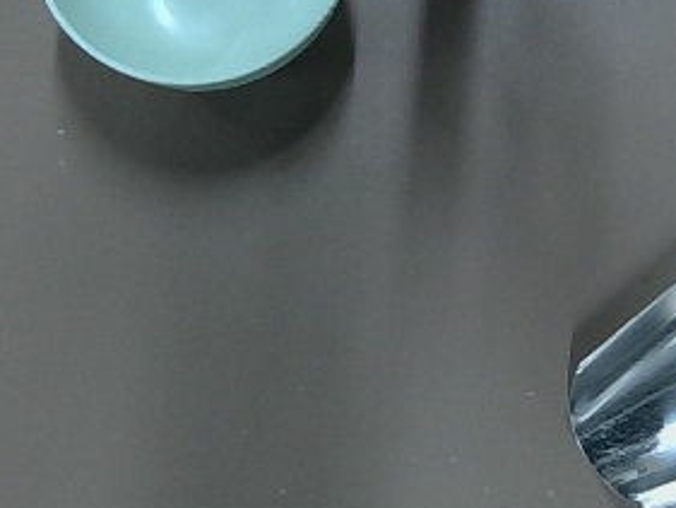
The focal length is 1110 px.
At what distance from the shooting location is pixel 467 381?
475mm

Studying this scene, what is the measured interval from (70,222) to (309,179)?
0.354 feet

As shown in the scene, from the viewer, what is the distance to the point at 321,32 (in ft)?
1.521

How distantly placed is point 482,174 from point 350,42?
0.085 meters

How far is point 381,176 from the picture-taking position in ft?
1.618

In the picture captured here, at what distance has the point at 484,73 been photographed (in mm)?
496

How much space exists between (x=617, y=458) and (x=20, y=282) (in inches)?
10.64

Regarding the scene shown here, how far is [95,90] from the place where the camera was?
0.513m

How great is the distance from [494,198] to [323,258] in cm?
8.0

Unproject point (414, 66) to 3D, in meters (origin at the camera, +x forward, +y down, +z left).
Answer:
(0.500, -0.084, -0.035)

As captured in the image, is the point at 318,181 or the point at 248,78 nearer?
the point at 248,78

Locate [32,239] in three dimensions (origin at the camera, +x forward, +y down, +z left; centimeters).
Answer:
(50.5, -0.6, 13.5)

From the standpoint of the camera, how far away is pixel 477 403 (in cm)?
47.3

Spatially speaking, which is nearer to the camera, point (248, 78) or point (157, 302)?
point (248, 78)

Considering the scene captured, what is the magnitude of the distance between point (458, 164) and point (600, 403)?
0.397ft

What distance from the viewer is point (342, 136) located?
0.498m

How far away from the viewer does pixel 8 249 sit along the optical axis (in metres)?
0.505

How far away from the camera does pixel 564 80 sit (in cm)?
49.2

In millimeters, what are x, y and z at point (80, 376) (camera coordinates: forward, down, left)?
(493, 54, 112)

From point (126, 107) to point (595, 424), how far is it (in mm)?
250
